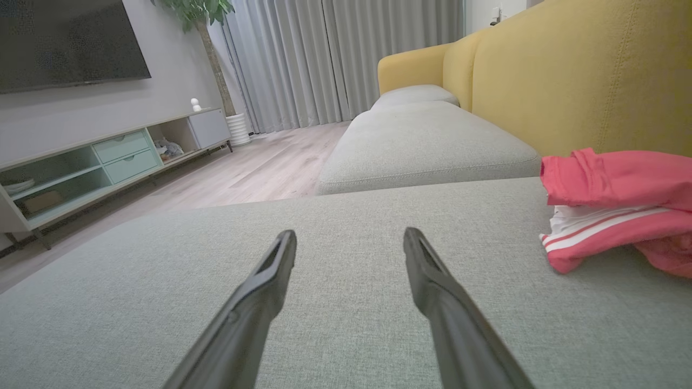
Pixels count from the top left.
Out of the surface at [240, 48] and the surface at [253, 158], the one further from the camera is the surface at [240, 48].
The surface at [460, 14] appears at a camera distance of 2.85 m.
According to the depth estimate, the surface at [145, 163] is 2.01 m from the camera.
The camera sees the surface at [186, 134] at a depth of 2.50 m.
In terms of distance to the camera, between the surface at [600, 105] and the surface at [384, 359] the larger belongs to the surface at [600, 105].
